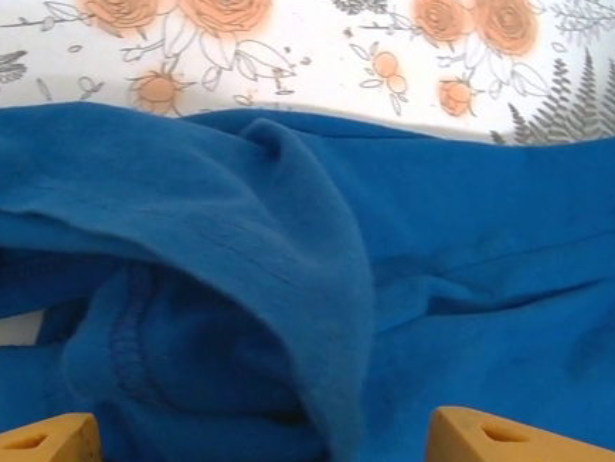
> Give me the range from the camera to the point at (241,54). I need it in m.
approx. 0.221 metres
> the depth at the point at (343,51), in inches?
approx. 9.5 inches
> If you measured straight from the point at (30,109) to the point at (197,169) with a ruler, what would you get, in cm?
approx. 5.6 centimetres
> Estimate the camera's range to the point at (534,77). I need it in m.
approx. 0.291 metres
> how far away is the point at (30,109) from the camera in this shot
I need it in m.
approx. 0.163 metres
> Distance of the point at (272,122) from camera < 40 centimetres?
yep
